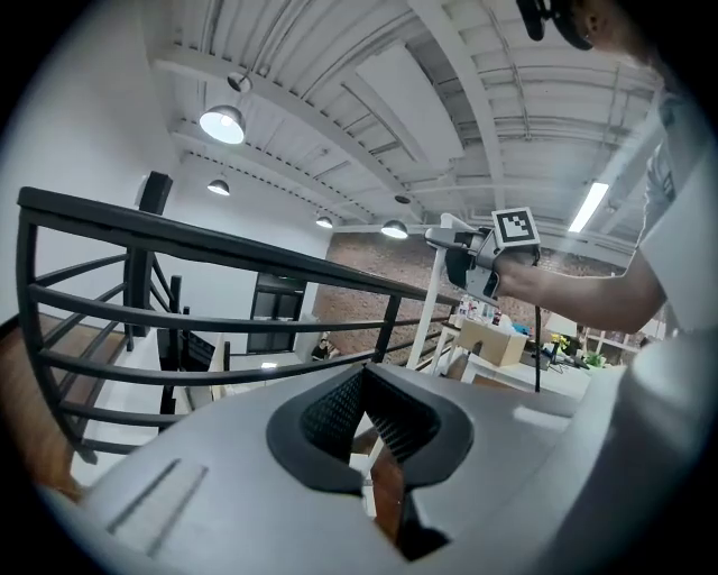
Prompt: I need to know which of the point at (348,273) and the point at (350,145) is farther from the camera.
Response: point at (350,145)

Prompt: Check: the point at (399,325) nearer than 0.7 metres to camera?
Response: no

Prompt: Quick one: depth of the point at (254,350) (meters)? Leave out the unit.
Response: 5.50

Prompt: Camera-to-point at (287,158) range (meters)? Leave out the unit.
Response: 3.13

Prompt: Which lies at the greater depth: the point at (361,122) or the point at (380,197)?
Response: point at (380,197)

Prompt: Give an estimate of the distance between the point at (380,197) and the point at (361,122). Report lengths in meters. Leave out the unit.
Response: 2.28

